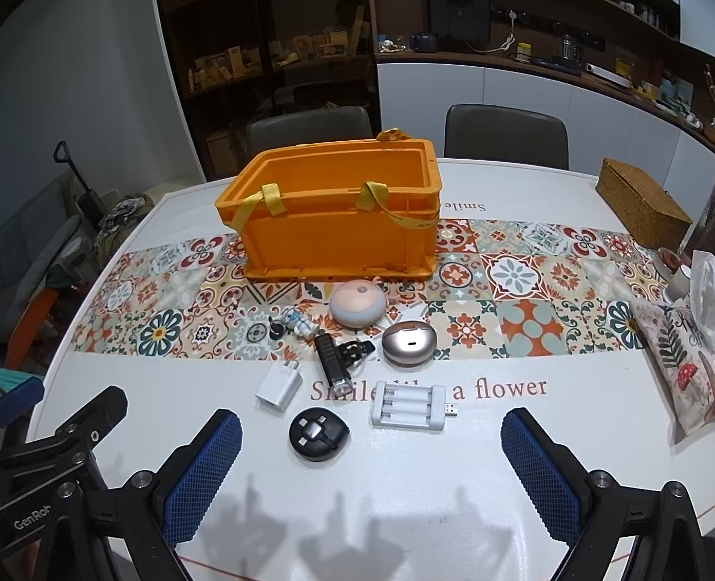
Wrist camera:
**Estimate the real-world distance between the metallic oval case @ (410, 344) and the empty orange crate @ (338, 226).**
approx. 174 mm

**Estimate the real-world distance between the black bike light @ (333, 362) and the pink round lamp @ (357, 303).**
approx. 85 mm

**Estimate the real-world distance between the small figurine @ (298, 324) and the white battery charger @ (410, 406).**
approx. 172 mm

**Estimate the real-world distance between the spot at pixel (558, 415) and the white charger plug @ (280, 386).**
approx. 318 mm

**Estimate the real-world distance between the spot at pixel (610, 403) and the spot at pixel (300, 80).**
approx. 1824 mm

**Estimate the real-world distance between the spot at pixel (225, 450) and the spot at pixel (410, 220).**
approx. 325 mm

